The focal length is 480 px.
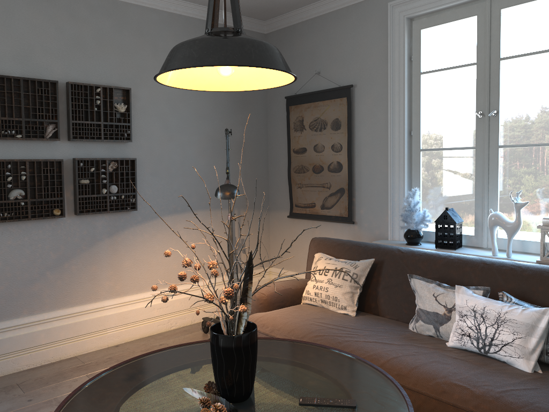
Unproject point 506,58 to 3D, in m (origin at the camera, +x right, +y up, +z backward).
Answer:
(1.47, 0.92, -3.02)

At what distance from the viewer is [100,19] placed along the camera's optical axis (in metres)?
3.55

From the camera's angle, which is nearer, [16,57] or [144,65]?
[16,57]

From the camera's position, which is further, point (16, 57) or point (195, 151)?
point (195, 151)

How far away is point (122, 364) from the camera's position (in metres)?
2.13

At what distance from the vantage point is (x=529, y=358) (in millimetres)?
2092

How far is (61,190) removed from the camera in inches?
133

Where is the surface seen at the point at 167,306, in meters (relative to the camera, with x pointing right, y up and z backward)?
(-0.90, -0.86, -3.98)

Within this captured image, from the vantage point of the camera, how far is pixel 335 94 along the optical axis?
397cm

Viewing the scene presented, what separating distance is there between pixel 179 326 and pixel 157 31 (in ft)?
8.10

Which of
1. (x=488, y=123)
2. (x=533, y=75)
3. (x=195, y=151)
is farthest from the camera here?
(x=195, y=151)

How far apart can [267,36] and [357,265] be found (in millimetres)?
2639

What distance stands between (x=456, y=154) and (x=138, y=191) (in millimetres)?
2424

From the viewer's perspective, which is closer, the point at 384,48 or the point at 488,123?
the point at 488,123

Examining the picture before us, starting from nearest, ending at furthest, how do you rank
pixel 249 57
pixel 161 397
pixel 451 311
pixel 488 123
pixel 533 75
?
1. pixel 249 57
2. pixel 161 397
3. pixel 451 311
4. pixel 533 75
5. pixel 488 123

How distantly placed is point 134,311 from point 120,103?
5.39 ft

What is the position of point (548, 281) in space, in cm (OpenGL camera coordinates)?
(134, -39, -233)

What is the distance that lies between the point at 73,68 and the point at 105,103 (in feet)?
1.05

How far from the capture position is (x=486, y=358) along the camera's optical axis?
7.33ft

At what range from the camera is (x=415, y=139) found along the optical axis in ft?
11.6

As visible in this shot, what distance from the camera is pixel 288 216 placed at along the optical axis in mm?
4492

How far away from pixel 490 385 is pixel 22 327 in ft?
9.59

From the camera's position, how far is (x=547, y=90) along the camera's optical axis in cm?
286
